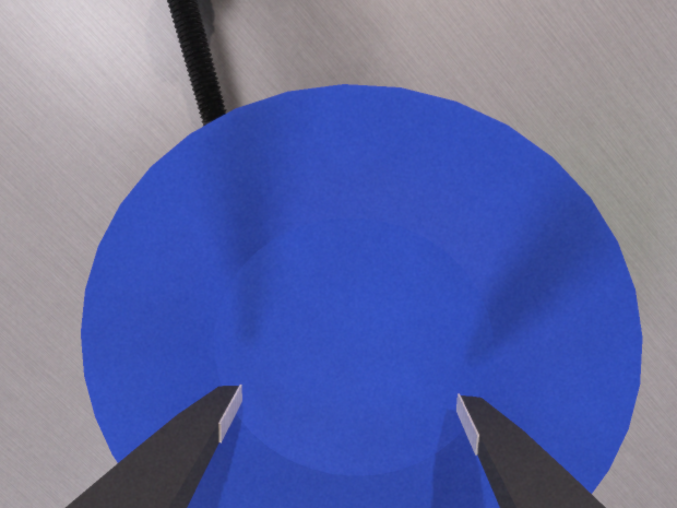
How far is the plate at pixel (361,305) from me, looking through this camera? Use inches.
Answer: 5 inches
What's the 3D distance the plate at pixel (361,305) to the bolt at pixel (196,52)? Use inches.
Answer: 3 inches
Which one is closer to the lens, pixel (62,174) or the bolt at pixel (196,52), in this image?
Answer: The bolt at pixel (196,52)
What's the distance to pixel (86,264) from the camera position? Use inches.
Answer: 6 inches
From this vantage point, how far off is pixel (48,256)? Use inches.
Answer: 6 inches
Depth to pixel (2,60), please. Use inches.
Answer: 5 inches
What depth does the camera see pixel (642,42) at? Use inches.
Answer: 5 inches
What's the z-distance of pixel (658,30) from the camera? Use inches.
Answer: 4 inches
